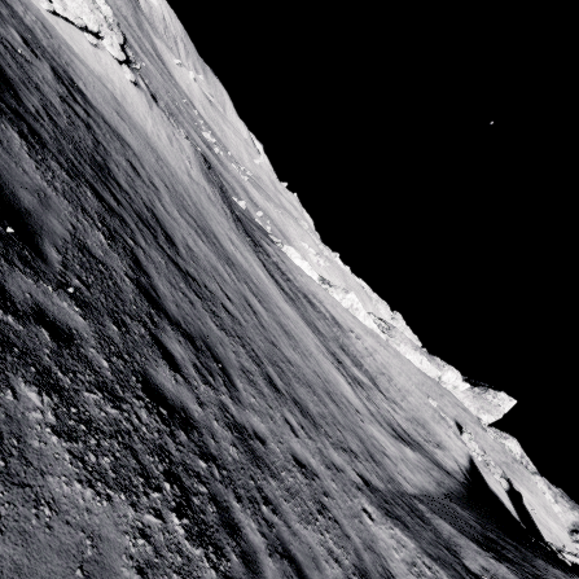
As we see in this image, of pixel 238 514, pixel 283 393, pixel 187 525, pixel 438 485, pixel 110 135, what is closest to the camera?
pixel 187 525

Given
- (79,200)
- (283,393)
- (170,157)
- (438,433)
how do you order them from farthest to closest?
1. (438,433)
2. (170,157)
3. (283,393)
4. (79,200)

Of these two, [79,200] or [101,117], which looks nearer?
[79,200]

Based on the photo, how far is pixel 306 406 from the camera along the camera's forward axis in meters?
11.2

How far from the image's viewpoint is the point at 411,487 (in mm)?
15039

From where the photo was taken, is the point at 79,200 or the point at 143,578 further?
the point at 79,200

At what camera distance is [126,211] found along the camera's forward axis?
27.0ft

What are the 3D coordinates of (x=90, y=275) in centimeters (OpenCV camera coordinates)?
(-228, -16, 502)

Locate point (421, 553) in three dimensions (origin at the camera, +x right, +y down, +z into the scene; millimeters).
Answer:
(3252, 6450, 9876)

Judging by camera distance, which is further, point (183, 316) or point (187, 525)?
point (183, 316)

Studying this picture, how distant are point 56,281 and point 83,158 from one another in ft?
15.5

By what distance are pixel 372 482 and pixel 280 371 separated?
4.16 meters

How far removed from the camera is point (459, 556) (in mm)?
12705

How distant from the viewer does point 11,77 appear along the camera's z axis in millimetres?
7308

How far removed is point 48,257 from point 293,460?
210 inches

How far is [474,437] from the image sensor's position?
1471 inches

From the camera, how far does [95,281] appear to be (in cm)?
503

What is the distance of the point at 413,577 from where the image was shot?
8.89 meters

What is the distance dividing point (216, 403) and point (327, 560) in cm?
284

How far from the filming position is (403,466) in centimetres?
1620

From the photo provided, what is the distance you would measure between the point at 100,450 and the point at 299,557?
3.46m

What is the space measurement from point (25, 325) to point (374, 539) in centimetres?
839

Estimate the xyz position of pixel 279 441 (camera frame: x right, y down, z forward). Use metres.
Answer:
(-0.16, 2.77, 7.62)
